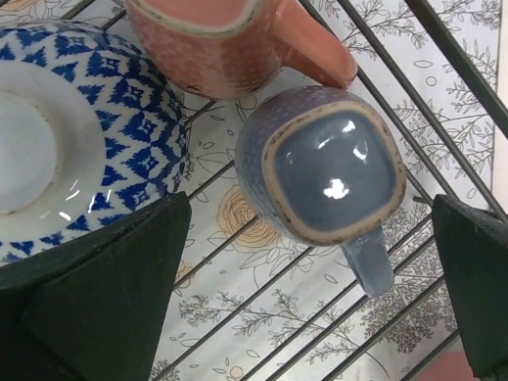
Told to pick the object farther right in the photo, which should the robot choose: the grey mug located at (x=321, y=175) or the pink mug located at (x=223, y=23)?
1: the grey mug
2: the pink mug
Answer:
1
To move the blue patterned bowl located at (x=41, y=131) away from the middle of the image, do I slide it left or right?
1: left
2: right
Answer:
1
